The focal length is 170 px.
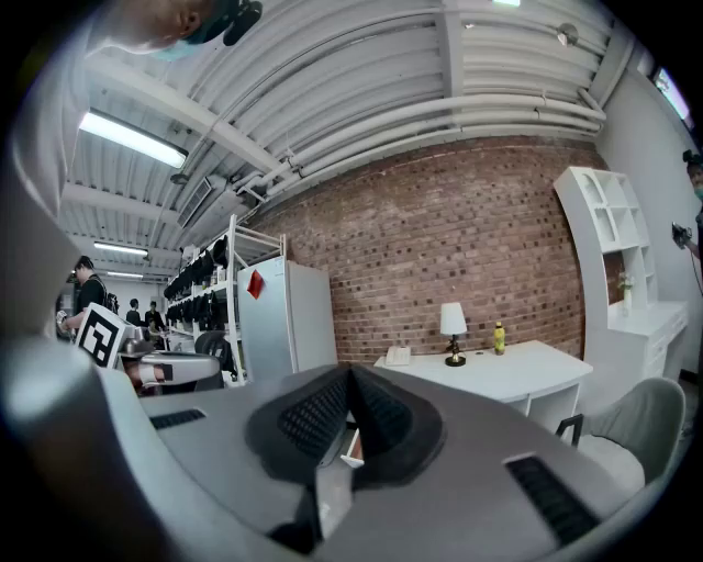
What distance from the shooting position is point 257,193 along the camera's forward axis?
5.592 feet

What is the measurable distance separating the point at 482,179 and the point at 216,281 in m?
2.537

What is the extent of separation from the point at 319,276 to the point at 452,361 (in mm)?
1105

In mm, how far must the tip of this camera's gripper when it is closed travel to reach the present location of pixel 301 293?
1009

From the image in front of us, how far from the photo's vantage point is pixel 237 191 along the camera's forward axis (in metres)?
1.580

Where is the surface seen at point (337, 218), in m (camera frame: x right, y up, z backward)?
(-0.165, 0.591, -1.538)

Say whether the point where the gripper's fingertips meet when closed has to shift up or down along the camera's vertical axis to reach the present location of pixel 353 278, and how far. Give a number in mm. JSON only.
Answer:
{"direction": "up", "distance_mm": 69}

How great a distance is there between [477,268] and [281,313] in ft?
4.481

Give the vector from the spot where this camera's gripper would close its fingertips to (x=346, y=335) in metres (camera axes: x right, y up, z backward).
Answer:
(-0.065, -0.428, -1.293)

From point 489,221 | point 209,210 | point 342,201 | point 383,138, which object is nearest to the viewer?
point 489,221

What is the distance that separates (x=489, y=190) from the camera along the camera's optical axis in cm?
104.3

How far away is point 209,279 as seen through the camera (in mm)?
1333

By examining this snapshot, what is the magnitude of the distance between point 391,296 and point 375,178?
3.686ft

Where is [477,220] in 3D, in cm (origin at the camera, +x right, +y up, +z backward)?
(95.2, 46.9, -107.8)

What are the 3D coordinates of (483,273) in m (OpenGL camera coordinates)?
(0.947, 0.046, -1.039)

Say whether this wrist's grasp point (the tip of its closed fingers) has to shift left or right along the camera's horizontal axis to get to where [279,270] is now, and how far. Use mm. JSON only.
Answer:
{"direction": "left", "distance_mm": 441}

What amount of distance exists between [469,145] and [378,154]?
2.933 ft

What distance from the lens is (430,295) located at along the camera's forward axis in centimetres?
117.6

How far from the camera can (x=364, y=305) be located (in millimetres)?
1362

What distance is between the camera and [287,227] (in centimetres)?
179.2

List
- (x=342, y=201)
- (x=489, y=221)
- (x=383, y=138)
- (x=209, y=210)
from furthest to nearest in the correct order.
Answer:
(x=209, y=210) → (x=342, y=201) → (x=383, y=138) → (x=489, y=221)

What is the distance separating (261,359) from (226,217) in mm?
2137

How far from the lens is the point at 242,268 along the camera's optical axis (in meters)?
1.311

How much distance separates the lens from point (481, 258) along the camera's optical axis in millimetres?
1052

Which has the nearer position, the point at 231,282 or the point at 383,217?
the point at 231,282
